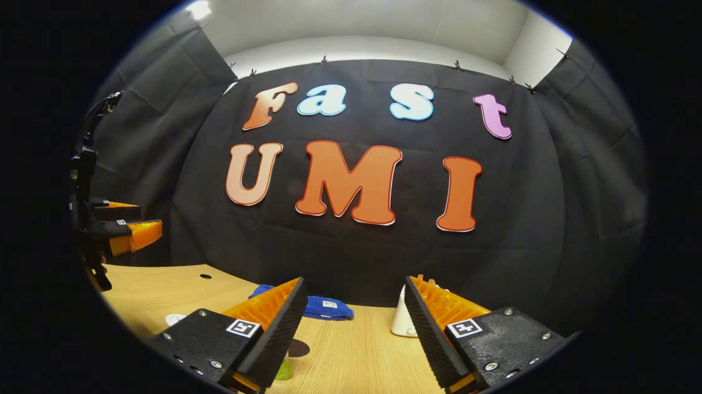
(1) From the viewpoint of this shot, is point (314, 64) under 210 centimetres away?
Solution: yes
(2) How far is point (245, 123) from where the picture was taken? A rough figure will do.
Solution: 86 centimetres
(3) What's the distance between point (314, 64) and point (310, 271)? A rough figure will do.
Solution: 123 centimetres
